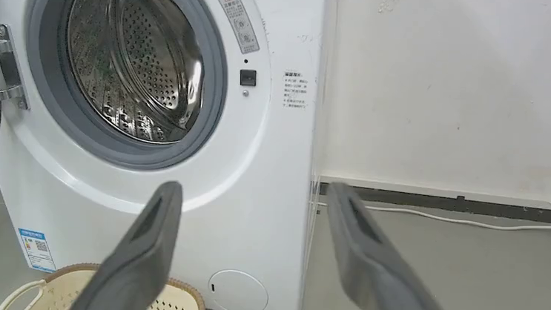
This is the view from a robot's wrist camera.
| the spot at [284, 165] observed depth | 53 centimetres |
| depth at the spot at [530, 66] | 91 centimetres |
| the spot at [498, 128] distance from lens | 98 centimetres |
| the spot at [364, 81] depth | 99 centimetres |
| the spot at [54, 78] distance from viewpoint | 59 centimetres |
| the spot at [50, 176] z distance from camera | 63 centimetres |
